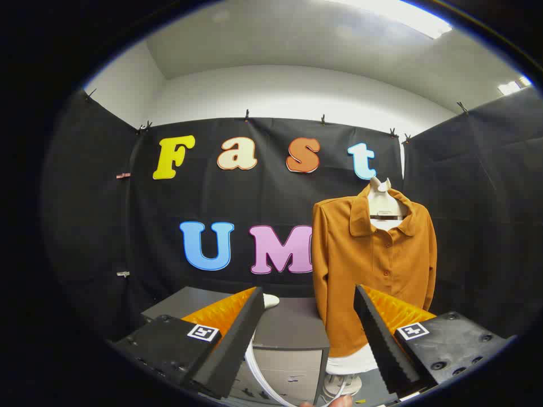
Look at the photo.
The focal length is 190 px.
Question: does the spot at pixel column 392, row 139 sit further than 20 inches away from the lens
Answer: Yes

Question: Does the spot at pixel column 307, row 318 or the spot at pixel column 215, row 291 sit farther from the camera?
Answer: spot at pixel column 215, row 291

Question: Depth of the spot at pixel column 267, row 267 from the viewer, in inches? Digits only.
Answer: 37.8

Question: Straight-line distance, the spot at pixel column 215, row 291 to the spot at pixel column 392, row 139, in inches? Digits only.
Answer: 66.7

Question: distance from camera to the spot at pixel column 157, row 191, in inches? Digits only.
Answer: 39.1

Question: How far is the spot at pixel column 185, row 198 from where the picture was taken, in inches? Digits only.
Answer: 39.1

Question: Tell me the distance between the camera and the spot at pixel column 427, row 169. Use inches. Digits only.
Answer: 33.1

